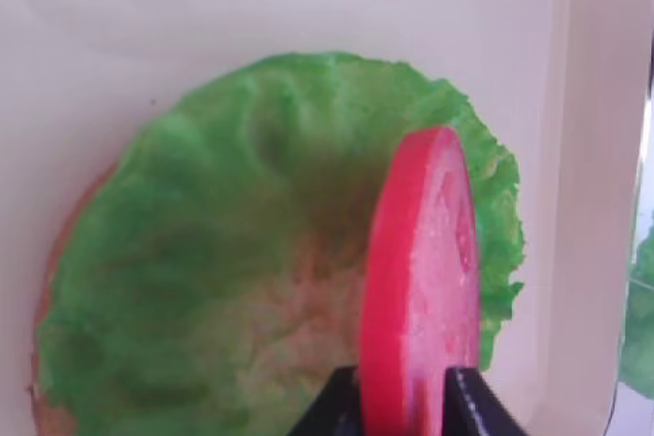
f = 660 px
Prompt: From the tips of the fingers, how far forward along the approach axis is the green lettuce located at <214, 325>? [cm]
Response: 1.9

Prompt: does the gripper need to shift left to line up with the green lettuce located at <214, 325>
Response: yes

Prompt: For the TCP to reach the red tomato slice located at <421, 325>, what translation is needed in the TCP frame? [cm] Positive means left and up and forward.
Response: (-0.2, 2.1, -1.2)

